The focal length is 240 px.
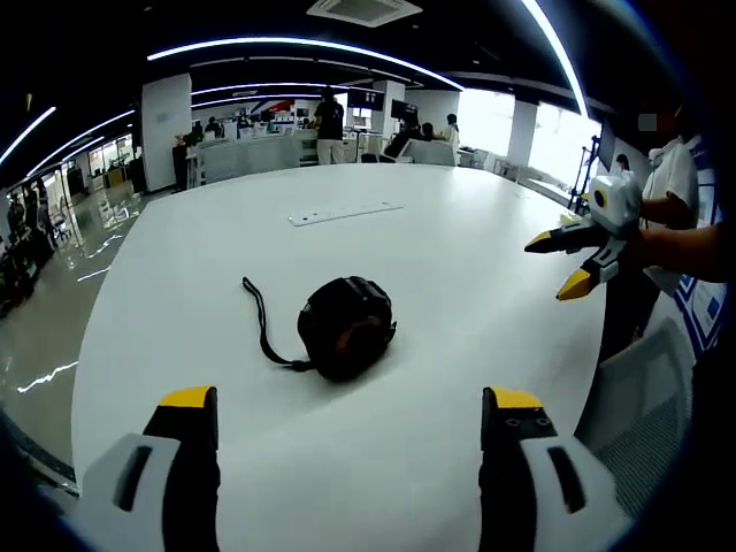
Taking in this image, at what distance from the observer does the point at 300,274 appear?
35.1 centimetres

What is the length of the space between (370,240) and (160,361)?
39.3 cm

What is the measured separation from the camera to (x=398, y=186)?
81.7 centimetres

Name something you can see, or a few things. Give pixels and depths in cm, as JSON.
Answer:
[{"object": "tape measure", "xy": [346, 328], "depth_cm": 19.0}, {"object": "strap", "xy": [262, 326], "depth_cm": 25.5}]

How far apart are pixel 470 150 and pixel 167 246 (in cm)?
647.5

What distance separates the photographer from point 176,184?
3.491 m

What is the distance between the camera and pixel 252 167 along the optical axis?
91.2 centimetres

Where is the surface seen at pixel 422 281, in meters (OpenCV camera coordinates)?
(0.095, 0.004, 0.360)

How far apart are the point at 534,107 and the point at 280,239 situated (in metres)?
6.327

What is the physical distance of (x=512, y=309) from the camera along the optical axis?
31.9cm

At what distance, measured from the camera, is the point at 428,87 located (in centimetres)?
536.4

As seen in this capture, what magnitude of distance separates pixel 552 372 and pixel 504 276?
0.212 metres

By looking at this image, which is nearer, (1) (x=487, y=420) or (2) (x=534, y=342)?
(1) (x=487, y=420)

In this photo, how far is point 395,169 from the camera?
110.6 cm

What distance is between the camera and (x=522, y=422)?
2.60 inches

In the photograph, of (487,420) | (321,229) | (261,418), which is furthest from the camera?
(321,229)

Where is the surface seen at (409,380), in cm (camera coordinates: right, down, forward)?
(5.0, 10.1, 22.5)

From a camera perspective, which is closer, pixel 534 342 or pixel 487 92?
pixel 534 342
